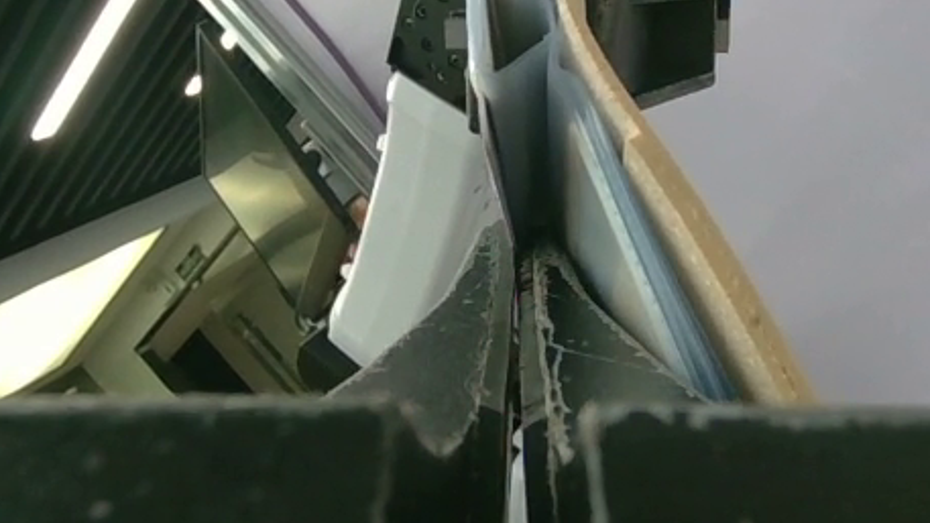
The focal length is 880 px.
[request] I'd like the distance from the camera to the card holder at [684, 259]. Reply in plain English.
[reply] The distance from the camera to the card holder at [684, 259] is 10.1 cm.
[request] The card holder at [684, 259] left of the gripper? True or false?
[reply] False.
